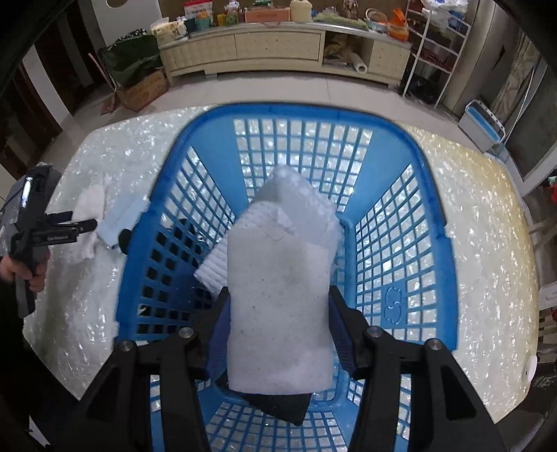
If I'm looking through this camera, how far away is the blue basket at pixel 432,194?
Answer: approx. 106 mm
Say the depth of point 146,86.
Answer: approx. 997 mm
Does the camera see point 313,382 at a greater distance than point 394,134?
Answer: no
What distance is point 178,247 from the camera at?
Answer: approx. 137 mm
